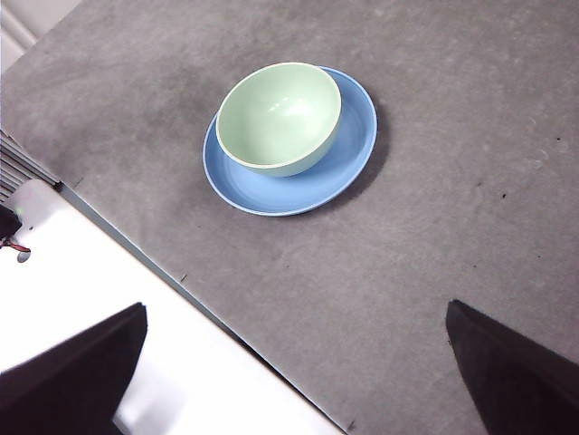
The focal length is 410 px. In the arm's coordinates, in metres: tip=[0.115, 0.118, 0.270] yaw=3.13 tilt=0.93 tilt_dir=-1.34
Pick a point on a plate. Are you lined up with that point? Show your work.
Plate: at (352, 146)
Going straight down, the gripper lands at: (386, 401)
Gap right in the picture: about -0.011 m
Gap up in the picture: about 0.252 m
Picture right, in the arm's axes = (cos(yaw), sin(yaw)) = (cos(3.13), sin(3.13)) = (-1.000, 0.012)
Picture up, in the arm's axes = (-sin(yaw), cos(yaw)) = (-0.012, -1.000)
Move = gap right * picture right + gap up * picture up = -0.011 * (-1.000, 0.012) + 0.252 * (-0.012, -1.000) = (0.008, -0.252) m
Target = tip + move = (0.115, 0.118) + (0.008, -0.252) = (0.123, -0.134) m
Distance to move = sqrt(0.008^2 + (-0.252)^2) = 0.252 m
Lined up (within 0.02 m)? 0.252 >= 0.02, so no
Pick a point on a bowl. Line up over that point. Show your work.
Bowl: at (279, 112)
Going straight down, the gripper lands at: (386, 401)
Gap right in the picture: about -0.091 m
Gap up in the picture: about 0.305 m
Picture right, in the arm's axes = (cos(yaw), sin(yaw)) = (cos(3.13), sin(3.13)) = (-1.000, 0.012)
Picture up, in the arm's axes = (-sin(yaw), cos(yaw)) = (-0.012, -1.000)
Move = gap right * picture right + gap up * picture up = -0.091 * (-1.000, 0.012) + 0.305 * (-0.012, -1.000) = (0.087, -0.306) m
Target = tip + move = (0.115, 0.118) + (0.087, -0.306) = (0.202, -0.188) m
Distance to move = sqrt(0.087^2 + (-0.306)^2) = 0.318 m
Lined up to begin with (within 0.02 m)? 0.318 >= 0.02, so no
